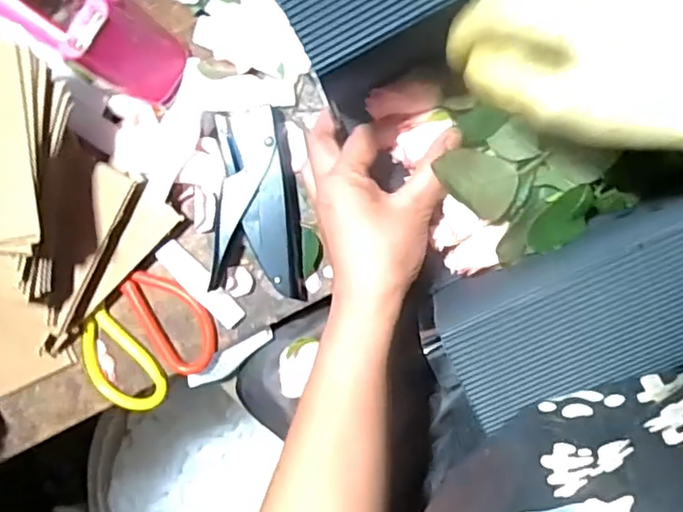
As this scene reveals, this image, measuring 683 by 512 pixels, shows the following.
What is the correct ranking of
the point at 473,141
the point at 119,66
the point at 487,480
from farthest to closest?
the point at 119,66
the point at 473,141
the point at 487,480

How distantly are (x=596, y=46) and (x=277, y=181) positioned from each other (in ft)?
0.926

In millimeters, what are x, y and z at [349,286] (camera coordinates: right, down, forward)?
(6, 19, 383)

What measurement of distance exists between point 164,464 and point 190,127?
71.5cm

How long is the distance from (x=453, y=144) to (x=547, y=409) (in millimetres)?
185

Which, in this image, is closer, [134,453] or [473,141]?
[473,141]

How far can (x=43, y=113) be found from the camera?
0.433 metres

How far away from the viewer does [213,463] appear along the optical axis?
102.1 centimetres

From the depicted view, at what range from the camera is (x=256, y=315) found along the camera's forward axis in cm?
52.0

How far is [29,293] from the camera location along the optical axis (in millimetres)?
458

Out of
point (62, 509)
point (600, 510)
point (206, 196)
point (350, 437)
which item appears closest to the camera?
point (600, 510)

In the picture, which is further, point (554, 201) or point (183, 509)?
point (183, 509)

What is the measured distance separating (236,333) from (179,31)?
25.9 cm

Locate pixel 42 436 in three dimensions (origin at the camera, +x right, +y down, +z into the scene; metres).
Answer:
(-0.266, 0.161, 0.554)

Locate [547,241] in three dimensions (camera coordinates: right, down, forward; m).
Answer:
(0.136, -0.010, 0.396)

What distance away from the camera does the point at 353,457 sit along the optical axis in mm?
363

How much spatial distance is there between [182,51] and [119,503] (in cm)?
82.9

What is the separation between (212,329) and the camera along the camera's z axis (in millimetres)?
520

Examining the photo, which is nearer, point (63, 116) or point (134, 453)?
point (63, 116)

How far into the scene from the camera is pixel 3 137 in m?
0.513

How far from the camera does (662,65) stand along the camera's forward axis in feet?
0.804

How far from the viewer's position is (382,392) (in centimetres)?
37.4

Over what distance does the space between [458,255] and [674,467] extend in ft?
0.716
